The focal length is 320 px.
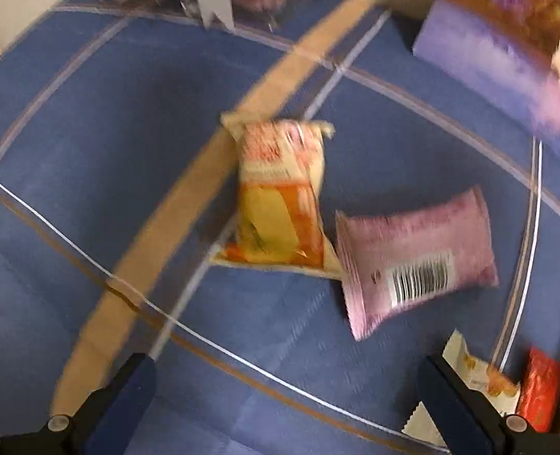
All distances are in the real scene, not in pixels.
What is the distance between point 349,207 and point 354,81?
0.115m

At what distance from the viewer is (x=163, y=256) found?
0.580 feet

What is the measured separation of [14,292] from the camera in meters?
0.162

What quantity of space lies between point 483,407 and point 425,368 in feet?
0.099

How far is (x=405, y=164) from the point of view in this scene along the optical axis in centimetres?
20.8

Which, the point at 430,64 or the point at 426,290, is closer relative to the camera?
the point at 426,290

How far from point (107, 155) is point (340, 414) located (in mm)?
226

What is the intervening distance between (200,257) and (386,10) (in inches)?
13.18

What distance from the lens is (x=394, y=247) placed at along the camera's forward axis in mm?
152

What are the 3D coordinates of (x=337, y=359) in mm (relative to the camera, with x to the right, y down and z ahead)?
(32, 72, 161)

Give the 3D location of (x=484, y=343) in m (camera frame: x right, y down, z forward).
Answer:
(0.135, 0.072, 0.167)

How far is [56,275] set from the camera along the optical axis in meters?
0.168

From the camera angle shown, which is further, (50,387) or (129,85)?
(129,85)

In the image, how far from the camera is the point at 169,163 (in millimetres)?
199

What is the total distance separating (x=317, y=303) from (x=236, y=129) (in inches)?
4.88

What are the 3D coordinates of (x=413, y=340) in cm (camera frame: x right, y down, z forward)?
(7.9, 6.5, 16.7)

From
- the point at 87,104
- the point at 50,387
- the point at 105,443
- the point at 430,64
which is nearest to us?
the point at 105,443

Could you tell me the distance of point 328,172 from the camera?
201 millimetres

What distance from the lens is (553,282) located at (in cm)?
18.4

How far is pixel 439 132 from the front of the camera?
0.731 feet

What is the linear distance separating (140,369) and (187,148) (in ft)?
0.499

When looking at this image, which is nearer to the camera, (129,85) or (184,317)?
(184,317)

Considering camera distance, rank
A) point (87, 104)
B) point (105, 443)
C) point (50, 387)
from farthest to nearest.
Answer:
point (87, 104) → point (50, 387) → point (105, 443)
